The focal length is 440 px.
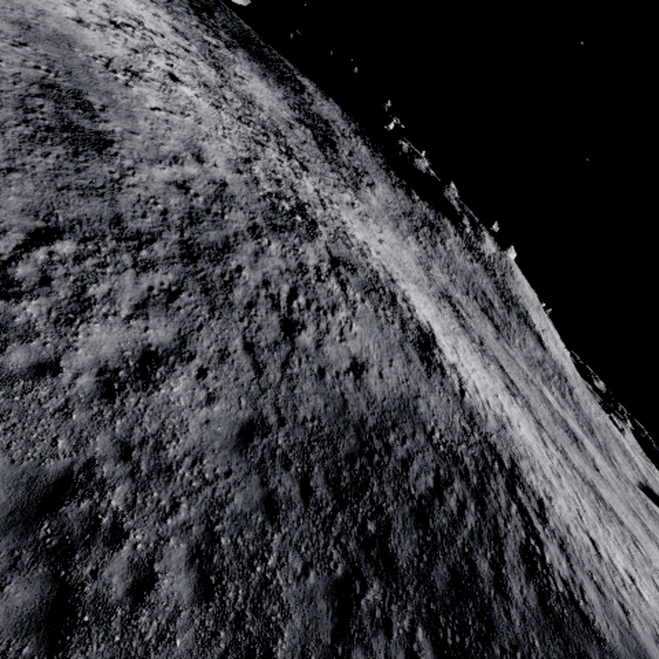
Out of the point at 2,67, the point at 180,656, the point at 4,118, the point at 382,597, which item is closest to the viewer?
the point at 180,656

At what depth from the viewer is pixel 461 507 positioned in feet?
45.4

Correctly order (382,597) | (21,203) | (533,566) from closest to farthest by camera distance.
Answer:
(382,597), (21,203), (533,566)

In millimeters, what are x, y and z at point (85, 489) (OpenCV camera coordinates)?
(-3960, 2622, 7068)

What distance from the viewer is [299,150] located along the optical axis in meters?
41.4

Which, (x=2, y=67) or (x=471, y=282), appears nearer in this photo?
(x=2, y=67)

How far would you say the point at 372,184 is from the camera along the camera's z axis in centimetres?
6043

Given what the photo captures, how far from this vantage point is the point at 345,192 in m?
43.7

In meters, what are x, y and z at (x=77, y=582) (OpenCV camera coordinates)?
(-3.61, 3.65, 6.13)

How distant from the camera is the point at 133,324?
33.2 ft

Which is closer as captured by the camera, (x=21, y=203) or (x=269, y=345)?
(x=21, y=203)

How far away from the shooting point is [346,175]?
5331 centimetres

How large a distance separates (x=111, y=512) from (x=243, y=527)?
2.45 metres

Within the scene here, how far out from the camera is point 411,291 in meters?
33.0

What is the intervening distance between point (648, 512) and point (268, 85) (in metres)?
69.2

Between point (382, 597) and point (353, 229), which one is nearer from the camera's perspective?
point (382, 597)

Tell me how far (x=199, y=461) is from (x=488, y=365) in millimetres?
32011

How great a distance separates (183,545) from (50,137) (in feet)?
37.1

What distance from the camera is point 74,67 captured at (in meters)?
16.0

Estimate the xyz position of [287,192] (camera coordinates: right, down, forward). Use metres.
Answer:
(-2.24, -7.35, 24.74)

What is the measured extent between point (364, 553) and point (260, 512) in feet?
9.37

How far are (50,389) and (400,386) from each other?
477 inches

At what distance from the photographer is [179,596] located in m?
6.80
